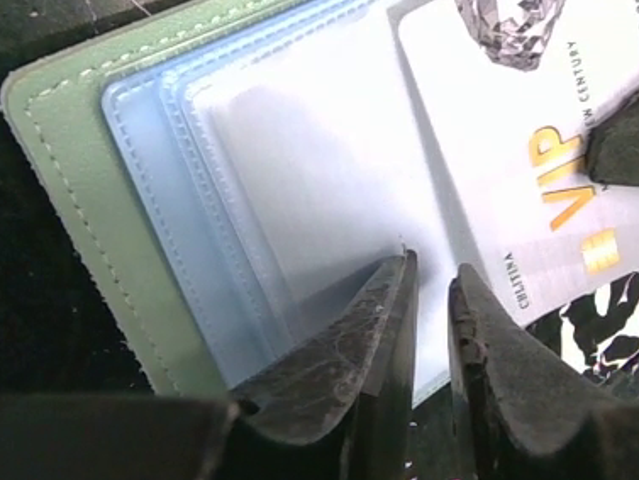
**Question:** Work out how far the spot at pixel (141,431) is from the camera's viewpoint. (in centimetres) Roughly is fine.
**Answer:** 4

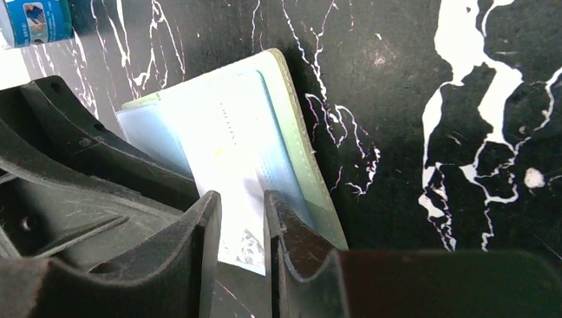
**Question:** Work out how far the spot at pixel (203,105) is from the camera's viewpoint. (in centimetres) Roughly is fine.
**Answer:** 16

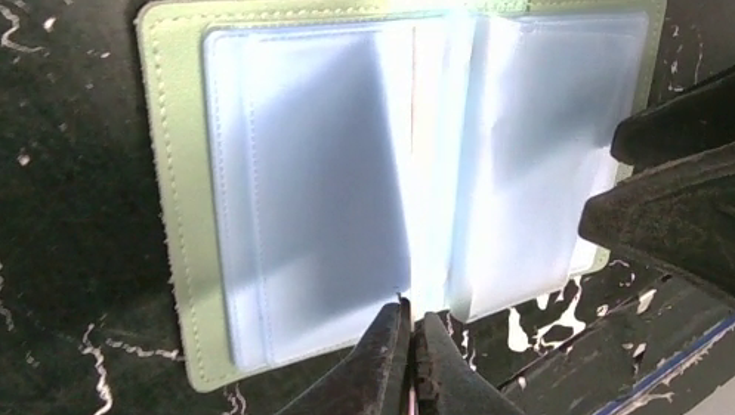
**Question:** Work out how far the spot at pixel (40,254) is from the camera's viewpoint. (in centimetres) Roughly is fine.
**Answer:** 15

